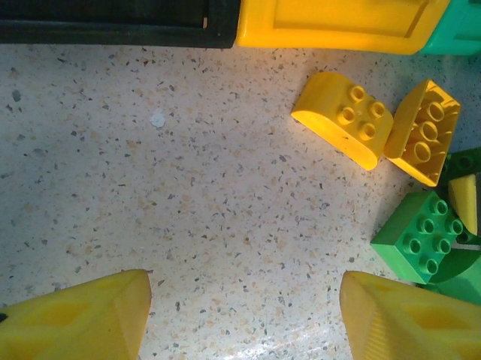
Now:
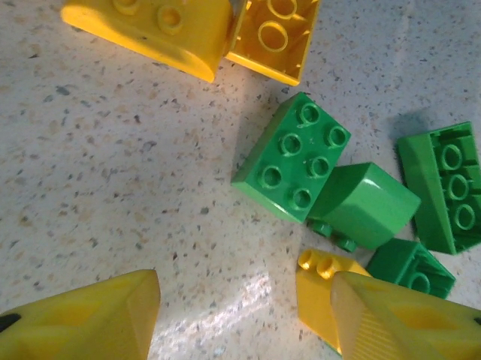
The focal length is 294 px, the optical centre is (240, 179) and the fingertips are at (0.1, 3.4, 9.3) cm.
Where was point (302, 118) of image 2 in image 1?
[435, 209]
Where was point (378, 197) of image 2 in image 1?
out of view
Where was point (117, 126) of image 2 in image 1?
[309, 188]
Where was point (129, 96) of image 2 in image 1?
[318, 169]
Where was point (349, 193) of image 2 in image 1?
[464, 270]
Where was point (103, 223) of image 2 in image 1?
[290, 253]
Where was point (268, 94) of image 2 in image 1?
[400, 185]
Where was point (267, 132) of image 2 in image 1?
[400, 212]
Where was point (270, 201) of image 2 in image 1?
[408, 263]
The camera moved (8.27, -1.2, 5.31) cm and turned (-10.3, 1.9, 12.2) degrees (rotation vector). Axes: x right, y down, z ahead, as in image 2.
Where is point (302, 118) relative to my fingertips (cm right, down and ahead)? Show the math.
In image 1: (435, 209)
Lens distortion: small
Corrected for the turn = (435, 209) rotated by (10.3, -1.9, -12.2) degrees = (420, 116)
Shift in x = 420 - 302 = 118 px
Pixels from centre = 420 - 240 = 180 px
Depth = (focal length * move right - pixels from centre * move ahead) / shift = (294 * 8.27 - 180 * 5.31) / 118 = (2431.38 - 955.8) / 118 = 1475.58 / 118 = 12.5 cm
Right of the camera = (x - centre x) * depth / focal length = (302 - 240) * 12.5 / 294 = 2.6 cm
Down from the camera = (y - centre y) * depth / focal length = (118 - 179) * 12.5 / 294 = -2.6 cm
Offset = (right, down, depth) - fingertips = (2.6, -2.6, 12.5) - (0.1, 3.4, 9.3) = (2.5, -6.0, 3.2) cm
Is that point where the fingertips would close? no
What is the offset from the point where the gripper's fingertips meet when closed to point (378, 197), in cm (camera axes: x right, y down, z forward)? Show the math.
In image 1: out of view, so can't triangulate
Depth ≈ 12.3 cm
Right of the camera = (x - centre x) * depth / focal length = (378 - 240) * 12.3 / 294 = 5.8 cm
Down from the camera = (y - centre y) * depth / focal length = (197 - 179) * 12.3 / 294 = 0.8 cm
Offset = (right, down, depth) - fingertips = (5.8, 0.8, 12.3) - (0.1, 3.4, 9.3) = (5.7, -2.6, 3.0) cm
Is that point where the fingertips would close? no
